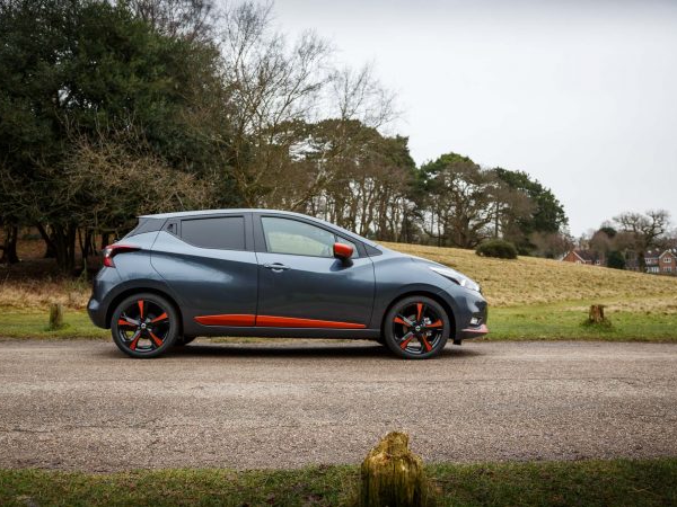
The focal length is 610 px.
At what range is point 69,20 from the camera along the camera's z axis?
2322cm

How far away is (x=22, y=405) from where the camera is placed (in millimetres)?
4852

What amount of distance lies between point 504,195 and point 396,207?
1025 centimetres

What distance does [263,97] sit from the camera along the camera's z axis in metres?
23.2

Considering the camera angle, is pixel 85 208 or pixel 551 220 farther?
pixel 551 220

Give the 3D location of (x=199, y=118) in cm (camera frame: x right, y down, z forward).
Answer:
(-543, -525, 2360)

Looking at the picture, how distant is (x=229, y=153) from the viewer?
24987 mm

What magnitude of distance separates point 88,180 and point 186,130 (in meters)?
4.39

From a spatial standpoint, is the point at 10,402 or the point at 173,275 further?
the point at 173,275

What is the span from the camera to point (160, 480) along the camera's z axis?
3.08 metres

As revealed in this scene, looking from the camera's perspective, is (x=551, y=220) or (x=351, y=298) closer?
(x=351, y=298)

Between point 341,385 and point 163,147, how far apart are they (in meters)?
19.5

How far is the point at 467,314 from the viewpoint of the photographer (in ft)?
25.1

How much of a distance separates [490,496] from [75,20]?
82.7 feet

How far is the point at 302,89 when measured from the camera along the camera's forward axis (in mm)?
23483

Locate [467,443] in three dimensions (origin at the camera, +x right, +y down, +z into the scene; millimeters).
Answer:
(841, 1238, 3969)

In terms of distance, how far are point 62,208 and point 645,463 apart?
2215cm

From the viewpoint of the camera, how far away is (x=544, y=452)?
378 cm

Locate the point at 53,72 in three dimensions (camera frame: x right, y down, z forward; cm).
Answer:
(-1022, -650, 2167)

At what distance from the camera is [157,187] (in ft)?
67.5

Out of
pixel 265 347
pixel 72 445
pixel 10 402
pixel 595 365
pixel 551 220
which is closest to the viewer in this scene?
pixel 72 445

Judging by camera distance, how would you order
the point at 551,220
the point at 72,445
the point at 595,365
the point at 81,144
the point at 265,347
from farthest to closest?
the point at 551,220
the point at 81,144
the point at 265,347
the point at 595,365
the point at 72,445

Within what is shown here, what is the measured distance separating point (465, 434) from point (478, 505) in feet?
4.71
